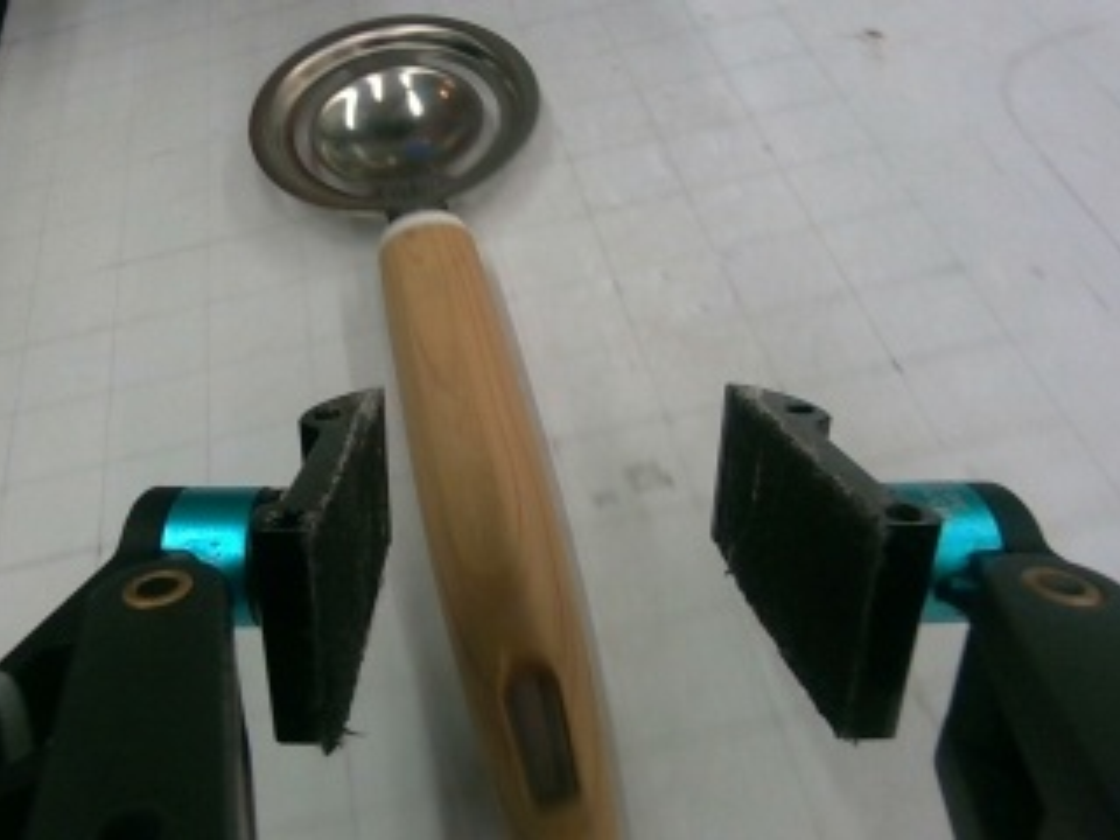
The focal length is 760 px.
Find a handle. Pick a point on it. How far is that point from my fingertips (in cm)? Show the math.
Where the fingertips would meet: at (537, 463), depth ≈ 11.2 cm
Handle: at (470, 474), depth ≈ 13.4 cm
Forward = object depth - fingertip depth = 13.4 - 11.2 = 2.2 cm
Right of the fingertips ≈ -1.0 cm
Down from the fingertips ≈ 0.3 cm
Straight-line distance = √(forward² + right² + down²) = √(2.2² + (-1.0)² + 0.3²) = 2.4 cm
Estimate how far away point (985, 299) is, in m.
0.158
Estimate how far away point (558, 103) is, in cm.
20.6
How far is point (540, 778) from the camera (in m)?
0.111
